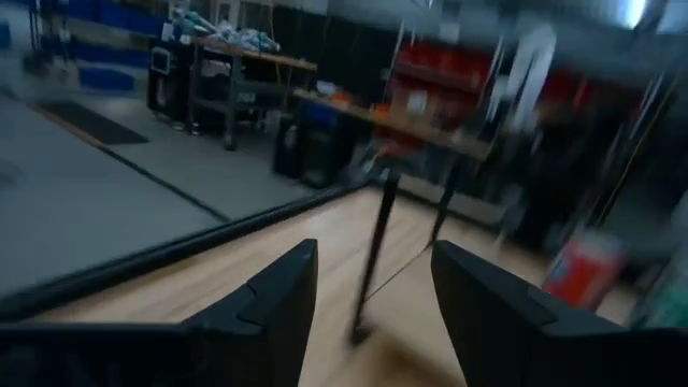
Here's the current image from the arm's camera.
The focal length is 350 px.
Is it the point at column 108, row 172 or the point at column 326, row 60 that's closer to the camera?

the point at column 108, row 172

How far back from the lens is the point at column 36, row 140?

8.5 feet

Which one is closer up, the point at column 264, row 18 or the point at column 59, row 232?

the point at column 59, row 232

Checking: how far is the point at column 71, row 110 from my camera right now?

11.7 feet

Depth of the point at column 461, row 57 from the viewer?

11.5 feet

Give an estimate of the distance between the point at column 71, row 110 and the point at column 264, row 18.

7.6 feet

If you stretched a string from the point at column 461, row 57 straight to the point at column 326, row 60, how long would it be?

4.9 feet

